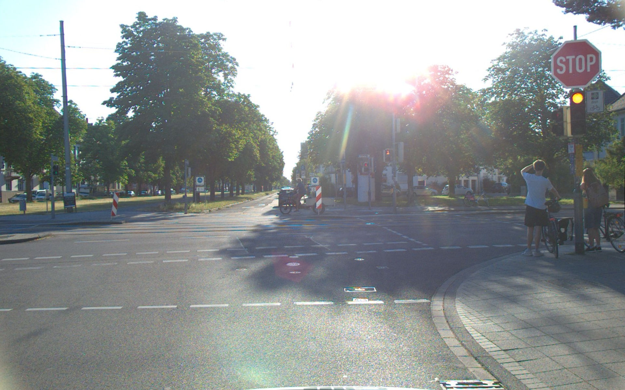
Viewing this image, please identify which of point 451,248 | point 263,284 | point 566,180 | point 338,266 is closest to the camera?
point 263,284

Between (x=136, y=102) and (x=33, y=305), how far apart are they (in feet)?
104

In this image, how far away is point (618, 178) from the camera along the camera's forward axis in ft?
115

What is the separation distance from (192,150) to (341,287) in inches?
1382

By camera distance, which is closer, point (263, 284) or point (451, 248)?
point (263, 284)

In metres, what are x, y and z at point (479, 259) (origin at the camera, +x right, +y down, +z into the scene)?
(3.35, 1.33, 10.92)

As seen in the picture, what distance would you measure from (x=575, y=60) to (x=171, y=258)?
915 centimetres

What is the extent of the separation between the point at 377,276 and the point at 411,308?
7.36ft

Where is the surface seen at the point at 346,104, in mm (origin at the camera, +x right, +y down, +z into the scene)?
(2500, -7239, 45374)

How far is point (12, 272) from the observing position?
1006cm

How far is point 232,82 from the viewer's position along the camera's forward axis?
48653mm

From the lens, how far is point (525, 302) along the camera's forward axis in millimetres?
6699

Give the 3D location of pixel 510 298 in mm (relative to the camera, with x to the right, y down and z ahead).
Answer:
(2560, 1347, 6975)

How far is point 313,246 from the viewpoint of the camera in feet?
42.7

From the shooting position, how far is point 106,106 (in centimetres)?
3709

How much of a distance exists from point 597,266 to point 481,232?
263 inches

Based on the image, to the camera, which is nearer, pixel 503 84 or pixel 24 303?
pixel 24 303

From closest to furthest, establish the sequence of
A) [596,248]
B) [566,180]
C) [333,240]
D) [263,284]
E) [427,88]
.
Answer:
[263,284], [596,248], [333,240], [427,88], [566,180]

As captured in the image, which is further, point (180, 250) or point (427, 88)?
point (427, 88)

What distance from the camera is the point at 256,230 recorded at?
17360 mm

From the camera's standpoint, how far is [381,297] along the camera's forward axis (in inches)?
295

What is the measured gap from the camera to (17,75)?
5651cm

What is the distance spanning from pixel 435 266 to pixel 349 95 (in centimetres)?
3586
